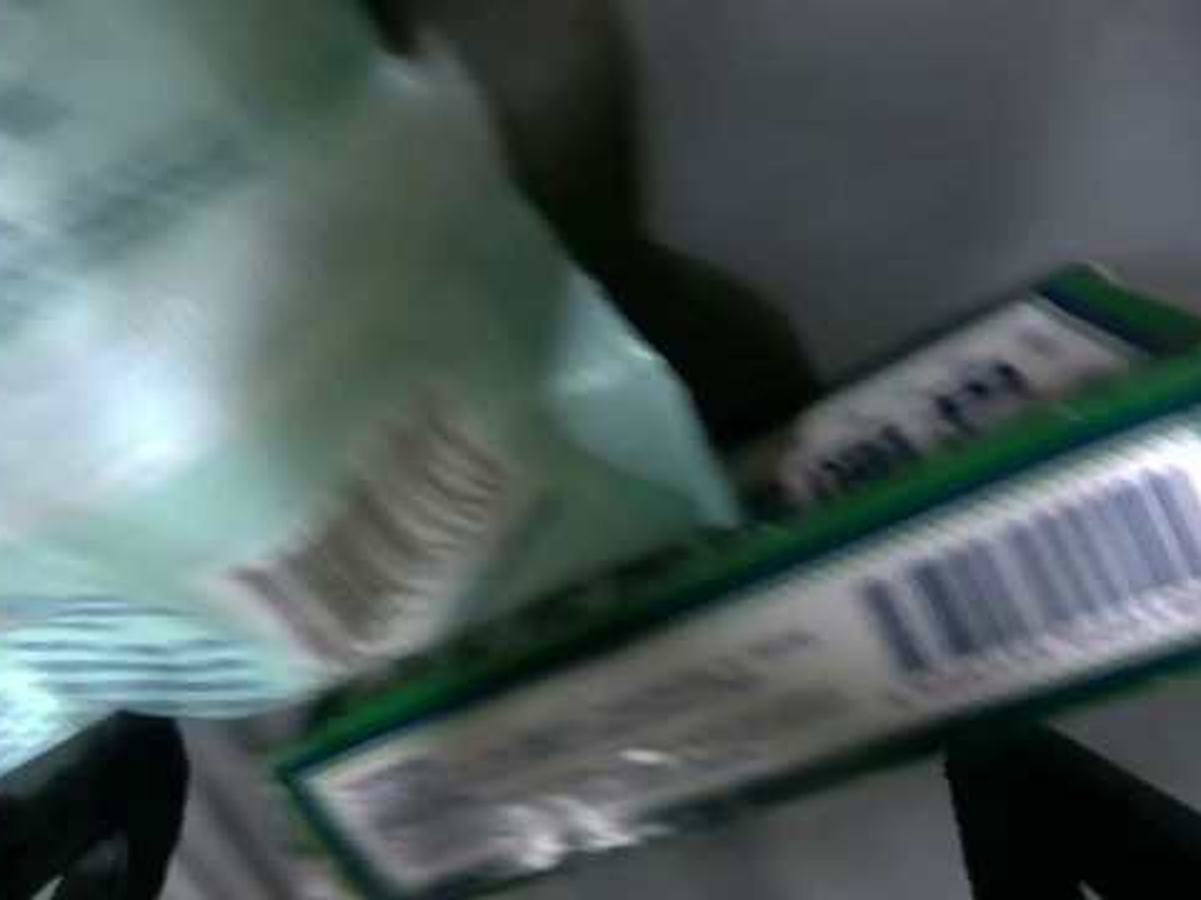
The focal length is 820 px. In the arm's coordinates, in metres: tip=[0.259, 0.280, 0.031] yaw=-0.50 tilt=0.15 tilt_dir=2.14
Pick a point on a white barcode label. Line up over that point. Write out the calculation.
White barcode label: pixel (1104, 561)
Going straight down, the gripper lands at: (563, 738)
Gap right in the image ≈ 0.043 m
Gap up in the image ≈ 0.038 m
Image right, in the arm's axes = (cos(yaw), sin(yaw)) = (cos(-0.50), sin(-0.50)) = (0.878, -0.479)
Image up, in the arm's axes = (-sin(yaw), cos(yaw)) = (0.479, 0.878)
Move = gap right × image right + gap up × image up = 0.043 × (0.878, -0.479) + 0.038 × (0.479, 0.878) = (0.056, 0.013) m
Goal = tip + move = (0.259, 0.280) + (0.056, 0.013) = (0.315, 0.293) m
Distance to move = √(0.056² + 0.013²) = 0.057 m
Lined up before the move (within 0.02 m)? 0.057 ≥ 0.02, so no
